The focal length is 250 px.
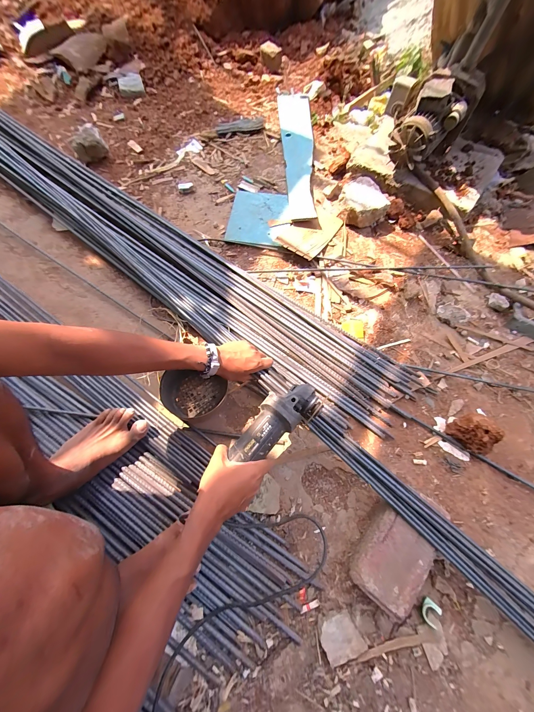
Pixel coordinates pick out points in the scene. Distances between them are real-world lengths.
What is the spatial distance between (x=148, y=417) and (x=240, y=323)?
0.307m

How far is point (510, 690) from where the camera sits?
390mm

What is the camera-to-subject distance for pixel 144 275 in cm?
70.3

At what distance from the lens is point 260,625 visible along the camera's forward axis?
0.426m

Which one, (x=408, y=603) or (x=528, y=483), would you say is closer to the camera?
(x=408, y=603)

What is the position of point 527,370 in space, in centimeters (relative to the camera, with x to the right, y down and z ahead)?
(63.7, 3.5, 60.0)

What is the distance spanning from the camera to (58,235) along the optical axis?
2.494ft

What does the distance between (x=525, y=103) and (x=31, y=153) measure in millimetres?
1720

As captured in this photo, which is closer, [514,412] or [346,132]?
[514,412]

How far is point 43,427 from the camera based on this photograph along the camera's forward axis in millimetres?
527

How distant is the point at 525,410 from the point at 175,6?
1.915 m

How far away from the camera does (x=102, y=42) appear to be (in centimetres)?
102.6

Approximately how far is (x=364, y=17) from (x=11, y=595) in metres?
2.240

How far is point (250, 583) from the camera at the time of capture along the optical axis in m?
0.446

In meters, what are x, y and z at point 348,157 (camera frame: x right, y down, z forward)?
(0.272, -0.664, 0.819)

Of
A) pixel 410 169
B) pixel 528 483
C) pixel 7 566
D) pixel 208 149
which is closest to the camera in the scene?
pixel 7 566

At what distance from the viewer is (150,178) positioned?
0.874 m

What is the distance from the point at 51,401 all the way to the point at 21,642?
549 millimetres

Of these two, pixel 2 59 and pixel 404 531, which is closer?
pixel 404 531

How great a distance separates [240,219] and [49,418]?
739mm

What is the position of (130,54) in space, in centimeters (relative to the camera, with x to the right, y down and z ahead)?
(-58.2, -128.4, 104.6)

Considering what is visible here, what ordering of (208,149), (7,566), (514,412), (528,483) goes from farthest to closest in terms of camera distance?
(208,149), (514,412), (528,483), (7,566)

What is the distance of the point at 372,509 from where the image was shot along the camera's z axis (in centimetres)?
50.0
